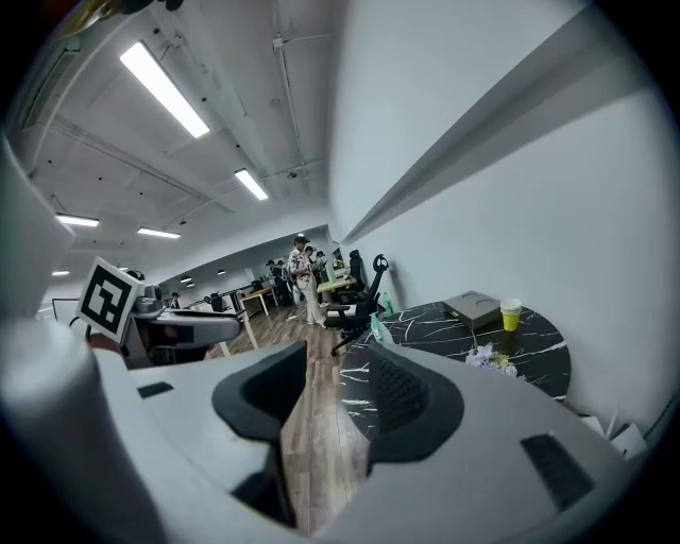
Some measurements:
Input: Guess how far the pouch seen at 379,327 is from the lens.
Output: The camera sees the pouch seen at 379,327 at a depth of 47.3 cm.
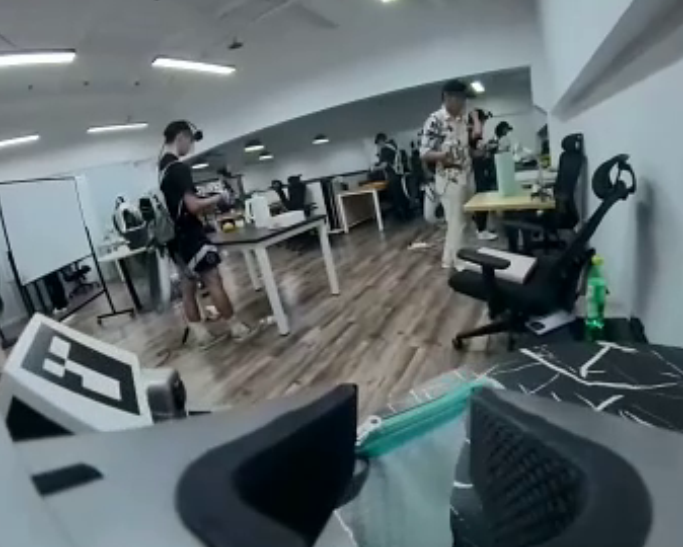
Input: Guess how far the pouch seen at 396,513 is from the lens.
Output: The camera sees the pouch seen at 396,513 at a depth of 30.3 cm.
